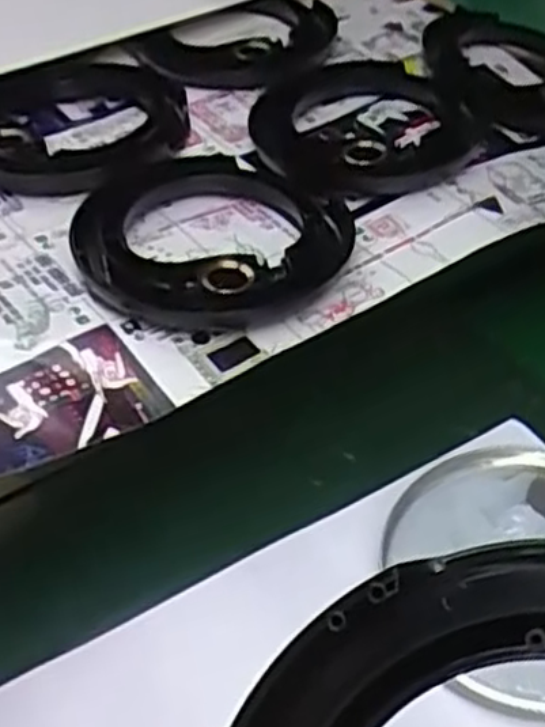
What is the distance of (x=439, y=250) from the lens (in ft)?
1.479

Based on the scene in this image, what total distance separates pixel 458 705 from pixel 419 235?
0.232 metres

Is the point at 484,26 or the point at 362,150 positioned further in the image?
the point at 484,26

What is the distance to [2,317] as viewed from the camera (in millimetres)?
422

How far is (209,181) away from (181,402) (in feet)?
0.488

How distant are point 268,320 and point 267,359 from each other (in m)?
0.019

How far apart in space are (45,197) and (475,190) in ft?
0.743

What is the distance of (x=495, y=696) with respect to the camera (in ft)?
1.115

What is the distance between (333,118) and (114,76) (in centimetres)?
13.9

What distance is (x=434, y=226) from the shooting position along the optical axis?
18.47 inches

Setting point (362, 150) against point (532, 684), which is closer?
point (532, 684)

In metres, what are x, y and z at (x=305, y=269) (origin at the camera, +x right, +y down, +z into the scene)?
(0.015, -0.043, 0.427)

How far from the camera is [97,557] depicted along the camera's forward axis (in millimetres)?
417

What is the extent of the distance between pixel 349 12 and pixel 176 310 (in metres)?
0.352

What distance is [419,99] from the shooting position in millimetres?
555

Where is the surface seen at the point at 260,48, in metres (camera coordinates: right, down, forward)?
(-0.007, -0.199, 0.596)

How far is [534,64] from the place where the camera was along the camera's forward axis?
0.627 metres

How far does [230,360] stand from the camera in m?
0.405

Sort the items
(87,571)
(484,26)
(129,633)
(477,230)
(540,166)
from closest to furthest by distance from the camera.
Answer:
(129,633), (87,571), (477,230), (540,166), (484,26)

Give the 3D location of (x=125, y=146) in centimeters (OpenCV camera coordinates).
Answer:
(-8.0, -11.9, 51.7)

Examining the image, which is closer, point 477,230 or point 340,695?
point 340,695

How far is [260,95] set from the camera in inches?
21.98

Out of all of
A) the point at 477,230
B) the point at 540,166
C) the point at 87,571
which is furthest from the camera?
the point at 540,166
